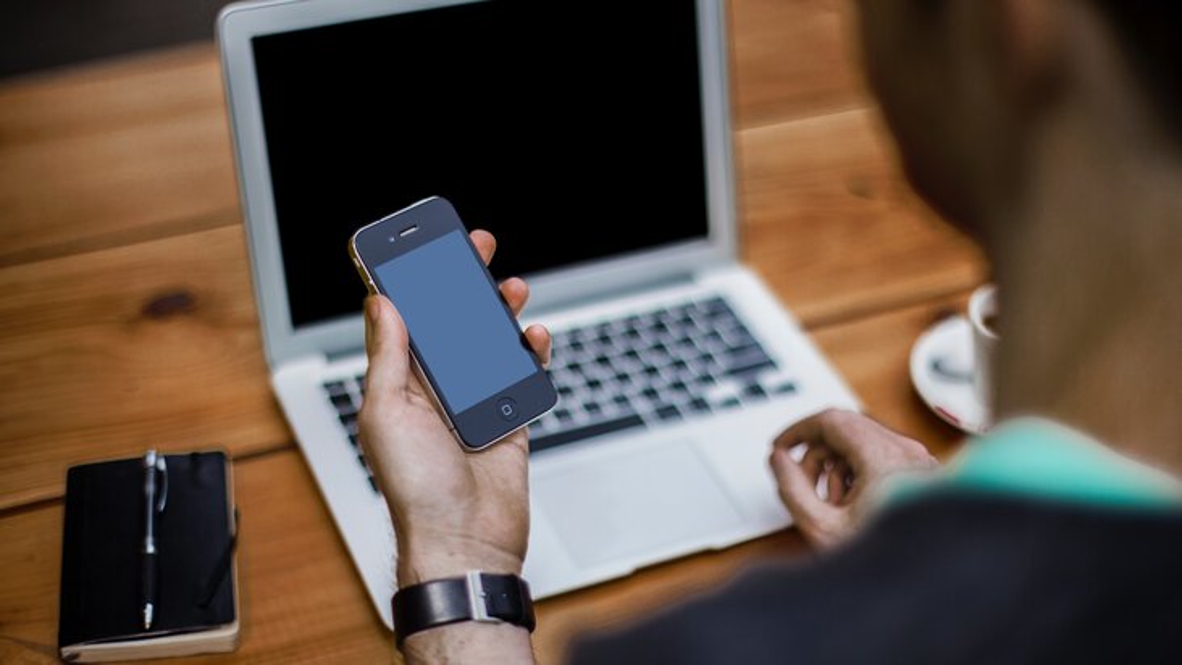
(1) Depth estimate for the wristwatch near (x=462, y=602), please. In metres, please. Tell me briefly.
Solution: Maybe 1.17 metres.
(2) How far away does the laptop keyboard near (x=632, y=375) sit from the point where this was shot? In metres, please. Tell me briefly.
Solution: Roughly 1.36 metres.
(3) distance from the smartphone near (x=456, y=320) to the laptop keyboard near (x=632, y=375)? In metres, please. Tell me briefly.
Solution: Straight line: 0.15 metres.
